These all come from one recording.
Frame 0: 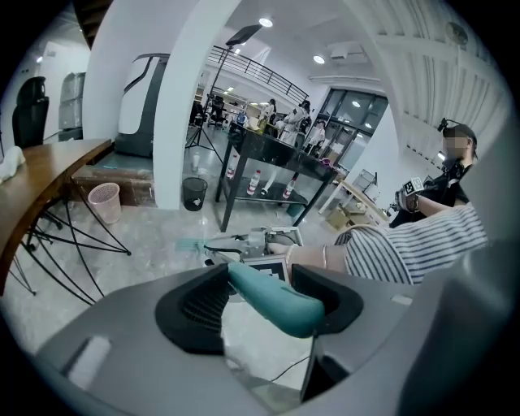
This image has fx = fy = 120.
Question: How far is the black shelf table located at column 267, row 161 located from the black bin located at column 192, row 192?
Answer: approx. 71.8 cm

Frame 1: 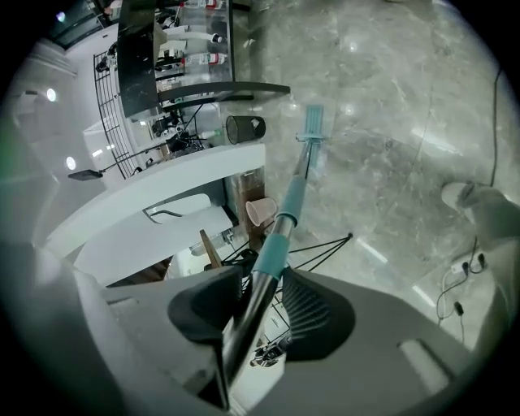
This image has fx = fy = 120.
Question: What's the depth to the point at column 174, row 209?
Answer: approx. 130.0 cm

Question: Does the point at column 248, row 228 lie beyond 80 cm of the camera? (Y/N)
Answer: Y

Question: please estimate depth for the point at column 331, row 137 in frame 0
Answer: approx. 505.0 cm

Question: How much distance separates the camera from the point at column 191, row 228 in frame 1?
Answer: approx. 147.5 cm

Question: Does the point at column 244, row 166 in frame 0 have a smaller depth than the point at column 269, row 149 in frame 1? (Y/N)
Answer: Y

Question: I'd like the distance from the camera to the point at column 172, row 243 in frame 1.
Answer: approx. 133.5 cm

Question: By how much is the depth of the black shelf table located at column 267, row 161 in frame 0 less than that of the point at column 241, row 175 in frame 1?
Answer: 31.7 cm

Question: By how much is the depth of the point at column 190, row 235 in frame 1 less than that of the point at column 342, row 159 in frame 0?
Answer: 329.6 cm

